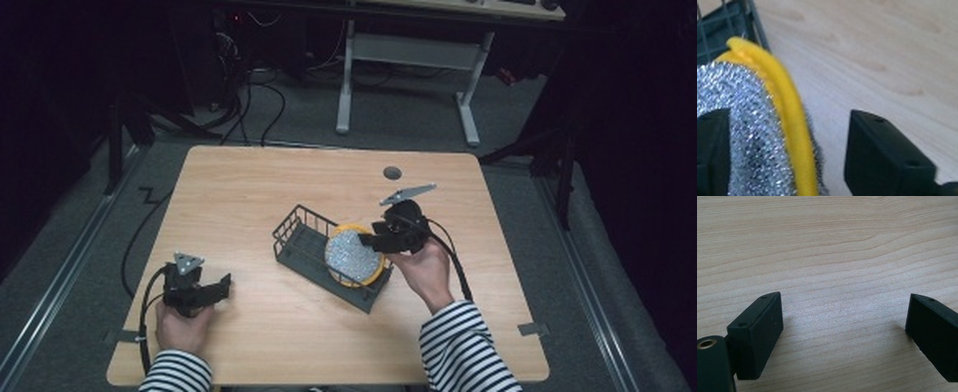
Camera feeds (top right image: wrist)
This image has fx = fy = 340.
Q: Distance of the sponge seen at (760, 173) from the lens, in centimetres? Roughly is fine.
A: The depth is 10 cm.
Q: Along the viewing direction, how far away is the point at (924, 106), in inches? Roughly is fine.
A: Its depth is about 10 in.
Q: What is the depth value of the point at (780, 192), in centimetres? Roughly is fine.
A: The point at (780, 192) sits about 10 cm away.
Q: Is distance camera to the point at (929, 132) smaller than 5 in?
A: no
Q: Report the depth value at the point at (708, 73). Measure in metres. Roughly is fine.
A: Its depth is about 0.13 m.
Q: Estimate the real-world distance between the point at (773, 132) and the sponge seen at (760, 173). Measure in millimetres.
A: Somewhere around 17 mm.
